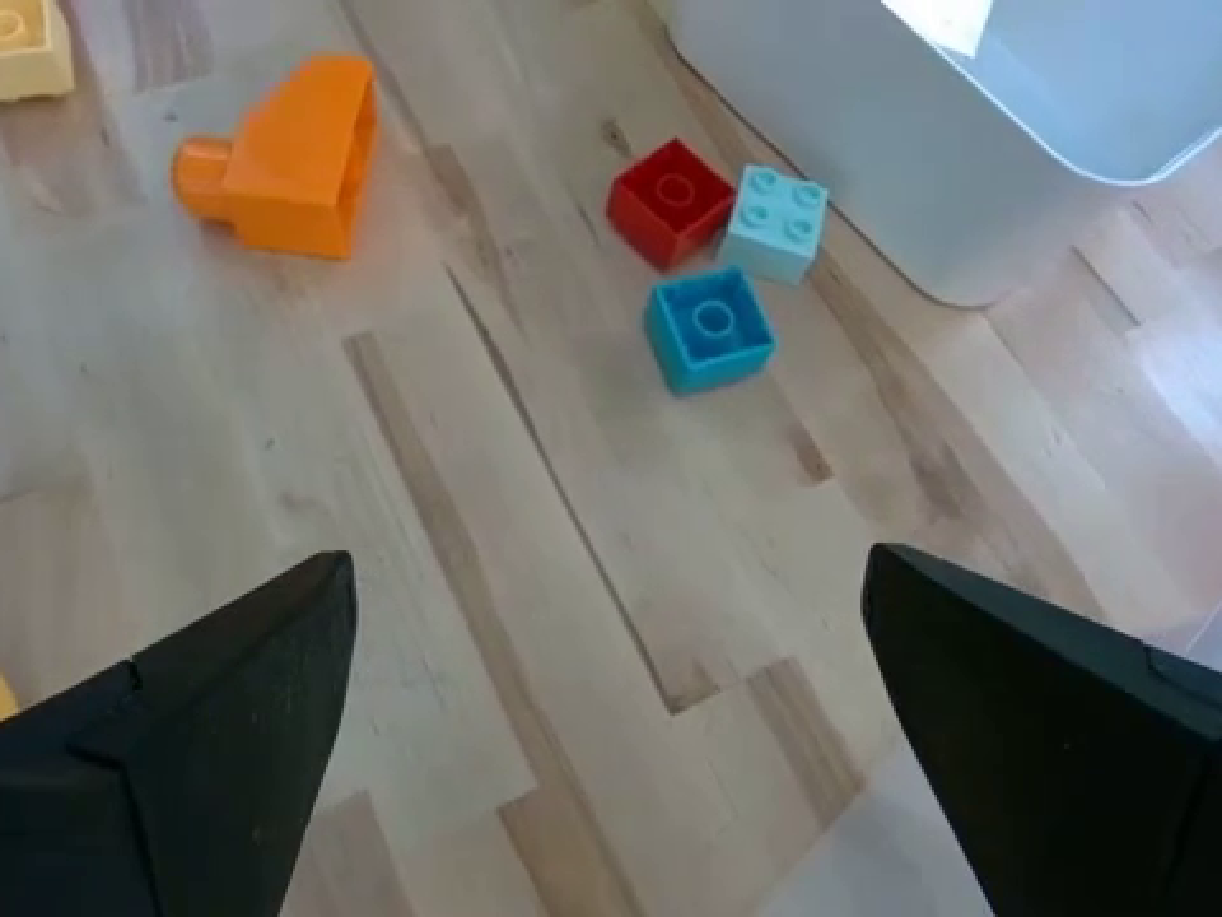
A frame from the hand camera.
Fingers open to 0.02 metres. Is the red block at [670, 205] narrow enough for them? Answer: No
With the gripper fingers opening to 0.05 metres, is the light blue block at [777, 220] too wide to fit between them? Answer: No
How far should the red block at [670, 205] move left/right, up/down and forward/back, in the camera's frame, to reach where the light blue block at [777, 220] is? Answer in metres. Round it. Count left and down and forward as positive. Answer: (-0.04, 0.00, 0.00)
